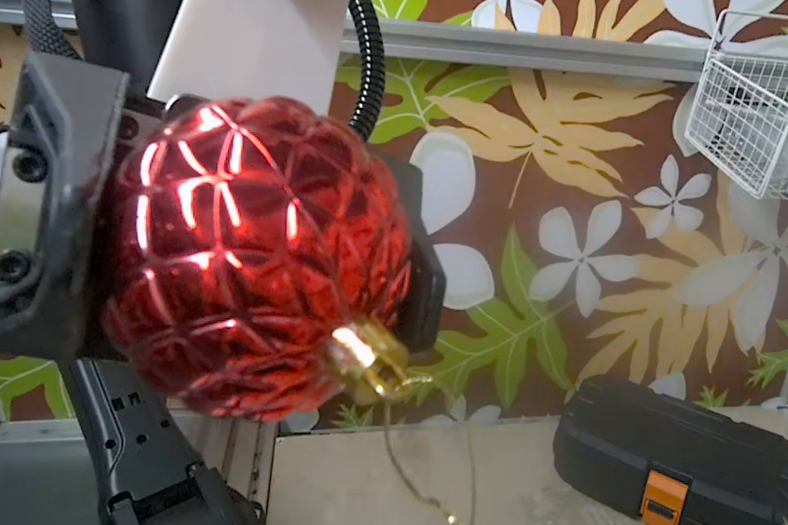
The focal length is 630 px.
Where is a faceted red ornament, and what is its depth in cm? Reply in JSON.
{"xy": [257, 229], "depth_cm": 9.6}
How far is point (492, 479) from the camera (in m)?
0.67
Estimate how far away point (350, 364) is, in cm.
10.2
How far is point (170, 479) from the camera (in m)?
0.41
